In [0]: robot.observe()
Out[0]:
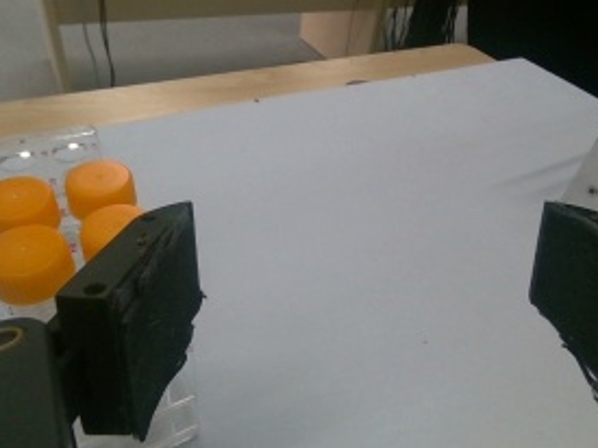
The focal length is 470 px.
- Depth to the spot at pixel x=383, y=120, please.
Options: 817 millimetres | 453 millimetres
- 453 millimetres
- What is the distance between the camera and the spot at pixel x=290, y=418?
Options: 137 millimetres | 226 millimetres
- 226 millimetres
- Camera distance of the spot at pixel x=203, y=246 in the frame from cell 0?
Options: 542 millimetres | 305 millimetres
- 305 millimetres
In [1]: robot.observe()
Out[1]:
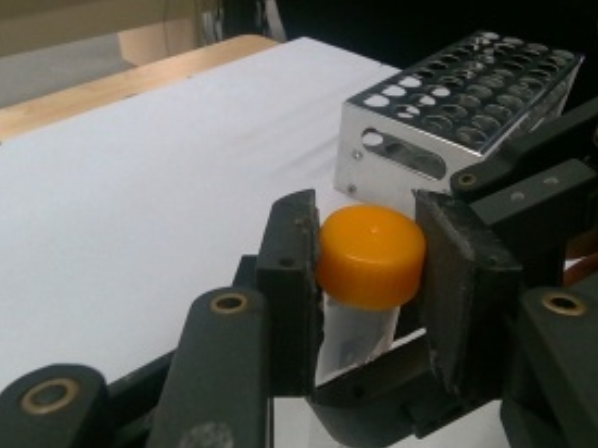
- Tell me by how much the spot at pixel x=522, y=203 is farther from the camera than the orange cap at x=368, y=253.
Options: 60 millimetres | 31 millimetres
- 31 millimetres
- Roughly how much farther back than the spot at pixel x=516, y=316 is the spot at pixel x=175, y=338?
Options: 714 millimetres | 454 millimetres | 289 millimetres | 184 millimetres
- 184 millimetres
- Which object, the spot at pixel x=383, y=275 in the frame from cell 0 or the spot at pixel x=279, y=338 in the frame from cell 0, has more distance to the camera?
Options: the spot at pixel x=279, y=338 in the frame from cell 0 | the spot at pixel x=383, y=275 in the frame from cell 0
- the spot at pixel x=383, y=275 in the frame from cell 0
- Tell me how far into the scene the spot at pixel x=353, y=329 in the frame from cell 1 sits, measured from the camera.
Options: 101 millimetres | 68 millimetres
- 101 millimetres
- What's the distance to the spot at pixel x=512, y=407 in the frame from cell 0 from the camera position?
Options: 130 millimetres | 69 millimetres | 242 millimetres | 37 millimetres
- 242 millimetres
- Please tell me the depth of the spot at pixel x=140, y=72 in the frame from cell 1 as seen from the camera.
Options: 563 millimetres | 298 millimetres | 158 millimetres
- 563 millimetres
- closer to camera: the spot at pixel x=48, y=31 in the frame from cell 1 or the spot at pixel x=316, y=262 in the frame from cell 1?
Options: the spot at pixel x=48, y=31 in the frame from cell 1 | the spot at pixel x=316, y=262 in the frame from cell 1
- the spot at pixel x=316, y=262 in the frame from cell 1
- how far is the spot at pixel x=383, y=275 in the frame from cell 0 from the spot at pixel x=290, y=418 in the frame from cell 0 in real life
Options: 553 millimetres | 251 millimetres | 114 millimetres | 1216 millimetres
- 114 millimetres
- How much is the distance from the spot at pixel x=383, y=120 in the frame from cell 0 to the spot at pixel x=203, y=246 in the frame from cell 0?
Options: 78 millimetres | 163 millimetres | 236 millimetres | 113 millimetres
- 236 millimetres
